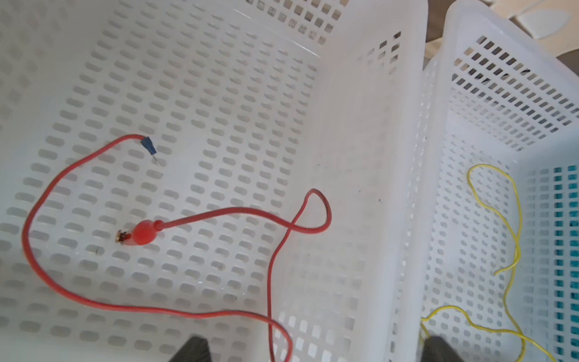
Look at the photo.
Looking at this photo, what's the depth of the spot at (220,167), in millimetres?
253 mm.
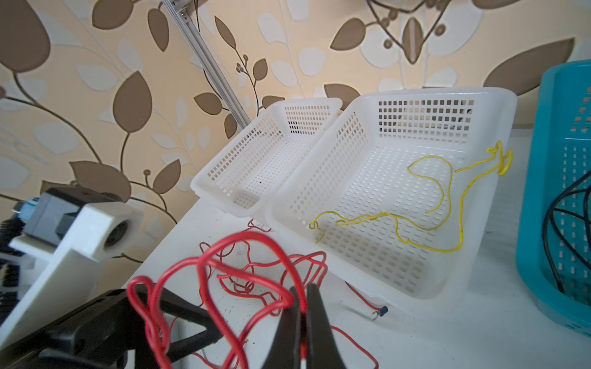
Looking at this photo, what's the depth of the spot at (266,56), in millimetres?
577 mm.
